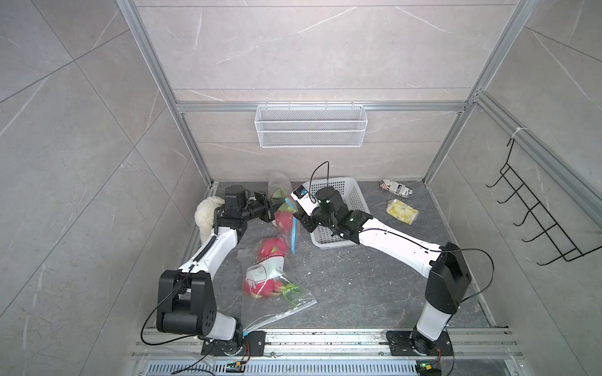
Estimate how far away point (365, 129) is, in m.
0.89
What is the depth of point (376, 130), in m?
1.04
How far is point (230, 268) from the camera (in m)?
0.92
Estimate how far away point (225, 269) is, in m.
0.92
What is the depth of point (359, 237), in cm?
58.8
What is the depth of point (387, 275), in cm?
90.6
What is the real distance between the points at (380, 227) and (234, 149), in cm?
82.9
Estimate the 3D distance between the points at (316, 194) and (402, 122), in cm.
62.6
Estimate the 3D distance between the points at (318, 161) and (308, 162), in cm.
5.5
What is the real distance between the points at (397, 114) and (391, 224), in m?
0.49
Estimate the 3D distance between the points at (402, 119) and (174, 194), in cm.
102.7
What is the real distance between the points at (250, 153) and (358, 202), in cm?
57.8
